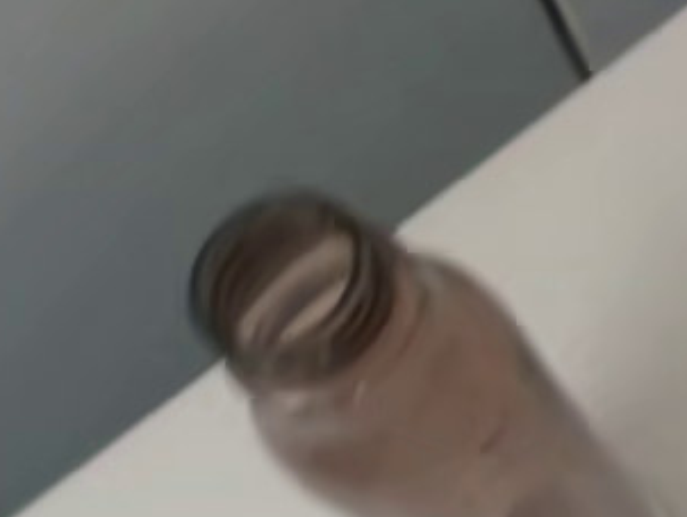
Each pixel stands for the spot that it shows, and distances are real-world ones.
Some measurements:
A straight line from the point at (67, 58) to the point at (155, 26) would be 4 cm long.
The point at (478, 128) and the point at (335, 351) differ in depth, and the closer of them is the point at (335, 351).
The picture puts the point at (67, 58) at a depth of 60 cm.
